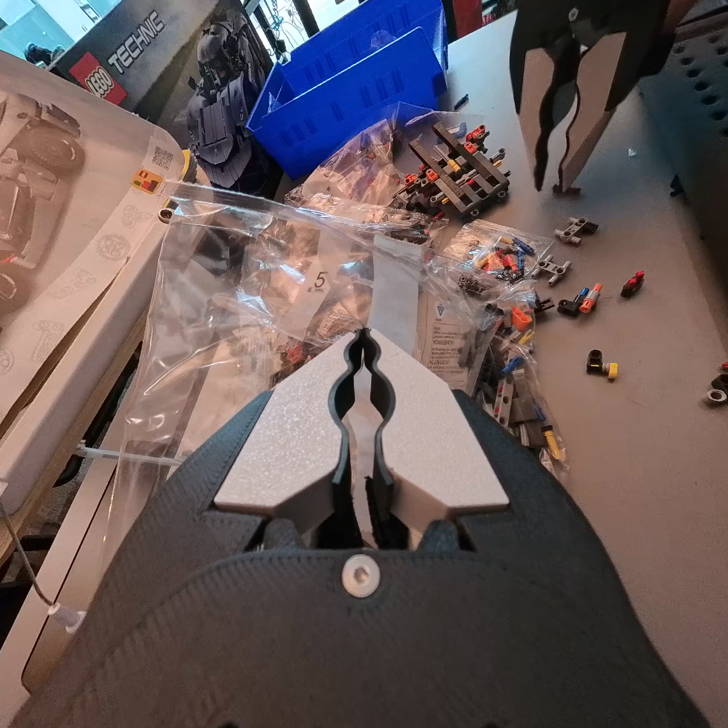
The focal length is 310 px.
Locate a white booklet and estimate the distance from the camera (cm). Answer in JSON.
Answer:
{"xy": [59, 236], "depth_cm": 19.9}

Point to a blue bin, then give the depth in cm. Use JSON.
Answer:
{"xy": [354, 98], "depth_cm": 42.3}

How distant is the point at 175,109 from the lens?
1.300ft

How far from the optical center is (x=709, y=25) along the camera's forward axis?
28.0 cm

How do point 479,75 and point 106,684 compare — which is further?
point 479,75

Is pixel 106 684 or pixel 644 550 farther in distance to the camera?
pixel 644 550

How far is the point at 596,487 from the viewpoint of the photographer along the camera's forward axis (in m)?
0.192

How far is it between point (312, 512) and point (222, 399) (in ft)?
1.076

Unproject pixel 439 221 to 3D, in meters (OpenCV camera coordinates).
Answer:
(0.085, -0.161, 0.345)

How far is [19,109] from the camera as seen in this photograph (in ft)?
0.682

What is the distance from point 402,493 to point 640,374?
8.98 inches

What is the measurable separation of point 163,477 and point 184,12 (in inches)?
23.97

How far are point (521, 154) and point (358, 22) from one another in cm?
40.3

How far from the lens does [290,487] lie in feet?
0.219

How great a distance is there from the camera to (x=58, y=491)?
1.681 meters

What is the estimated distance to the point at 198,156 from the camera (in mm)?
425

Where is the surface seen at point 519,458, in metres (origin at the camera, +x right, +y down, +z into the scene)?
(0.037, 0.023, 0.073)

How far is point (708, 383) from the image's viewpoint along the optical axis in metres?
0.191

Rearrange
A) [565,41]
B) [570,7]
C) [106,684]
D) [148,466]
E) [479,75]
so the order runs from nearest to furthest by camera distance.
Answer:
[106,684] → [570,7] → [565,41] → [148,466] → [479,75]
